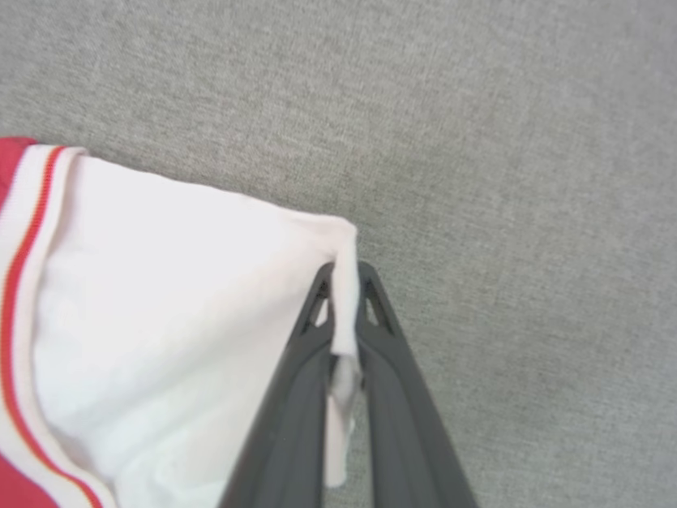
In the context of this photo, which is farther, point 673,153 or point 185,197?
point 673,153

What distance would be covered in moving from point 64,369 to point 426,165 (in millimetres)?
145

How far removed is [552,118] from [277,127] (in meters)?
0.113

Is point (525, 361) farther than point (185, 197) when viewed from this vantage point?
Yes

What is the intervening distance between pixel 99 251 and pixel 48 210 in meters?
0.020

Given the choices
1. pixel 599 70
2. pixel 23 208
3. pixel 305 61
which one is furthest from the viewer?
pixel 599 70

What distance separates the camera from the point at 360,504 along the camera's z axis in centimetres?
15.3

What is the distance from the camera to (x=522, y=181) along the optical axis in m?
0.159

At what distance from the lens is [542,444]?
16.4 cm

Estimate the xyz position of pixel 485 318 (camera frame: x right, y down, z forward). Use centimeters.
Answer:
(5.9, 2.6, 15.8)

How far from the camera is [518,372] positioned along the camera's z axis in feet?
0.528

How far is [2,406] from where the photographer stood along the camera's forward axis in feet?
0.400

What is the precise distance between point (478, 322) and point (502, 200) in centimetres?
5.0

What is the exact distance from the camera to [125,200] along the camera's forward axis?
13.2cm

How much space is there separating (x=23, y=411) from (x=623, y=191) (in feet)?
0.795

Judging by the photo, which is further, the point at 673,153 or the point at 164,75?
the point at 673,153

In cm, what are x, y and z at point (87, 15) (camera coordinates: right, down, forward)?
(-8.8, -8.4, 13.5)

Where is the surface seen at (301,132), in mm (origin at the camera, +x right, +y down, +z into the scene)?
(-14, -45, 145)

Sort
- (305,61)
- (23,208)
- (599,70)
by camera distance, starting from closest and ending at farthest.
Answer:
(23,208) → (305,61) → (599,70)

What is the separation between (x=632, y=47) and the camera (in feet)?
0.555

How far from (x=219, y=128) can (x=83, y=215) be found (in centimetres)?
5.4

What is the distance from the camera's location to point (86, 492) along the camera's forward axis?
126 mm

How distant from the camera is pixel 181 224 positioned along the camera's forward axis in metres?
0.135
